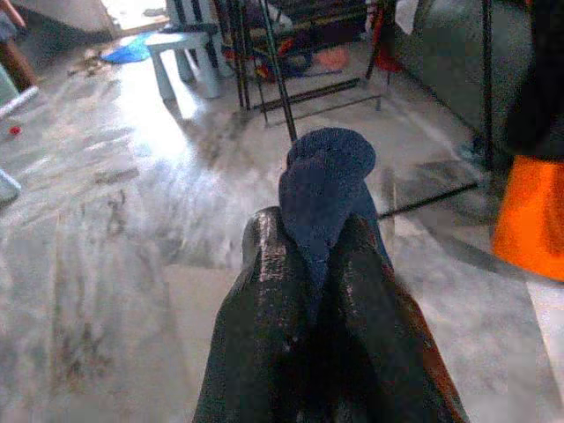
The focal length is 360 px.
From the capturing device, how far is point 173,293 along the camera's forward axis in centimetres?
93.0

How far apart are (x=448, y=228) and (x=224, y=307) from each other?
101.6 centimetres

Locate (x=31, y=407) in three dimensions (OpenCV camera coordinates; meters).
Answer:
(-0.552, 0.423, 0.778)

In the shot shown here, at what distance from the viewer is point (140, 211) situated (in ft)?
3.849

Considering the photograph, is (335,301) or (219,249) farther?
(219,249)

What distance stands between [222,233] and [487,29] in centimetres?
87.2

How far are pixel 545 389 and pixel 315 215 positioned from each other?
2.802ft

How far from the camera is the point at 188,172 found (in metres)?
1.298

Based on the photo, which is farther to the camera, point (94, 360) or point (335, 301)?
point (94, 360)

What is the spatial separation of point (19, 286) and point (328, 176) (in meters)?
1.226

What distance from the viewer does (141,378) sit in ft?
2.599

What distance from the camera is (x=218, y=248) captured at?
1.020 metres

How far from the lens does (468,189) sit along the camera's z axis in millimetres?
1060

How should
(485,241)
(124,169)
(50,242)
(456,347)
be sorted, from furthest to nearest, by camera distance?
(124,169) → (50,242) → (485,241) → (456,347)

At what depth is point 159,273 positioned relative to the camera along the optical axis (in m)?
0.982

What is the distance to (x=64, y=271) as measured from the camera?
102.8cm

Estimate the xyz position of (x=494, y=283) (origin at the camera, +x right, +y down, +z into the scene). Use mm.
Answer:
(495, 168, 846)

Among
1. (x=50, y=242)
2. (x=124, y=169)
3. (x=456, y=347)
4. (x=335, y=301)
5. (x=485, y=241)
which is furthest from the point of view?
(x=124, y=169)

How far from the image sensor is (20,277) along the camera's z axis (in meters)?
1.035

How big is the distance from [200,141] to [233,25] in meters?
0.487

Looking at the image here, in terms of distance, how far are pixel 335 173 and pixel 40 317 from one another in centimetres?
111.2

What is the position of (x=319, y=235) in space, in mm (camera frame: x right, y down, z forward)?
(6, 4, 67)
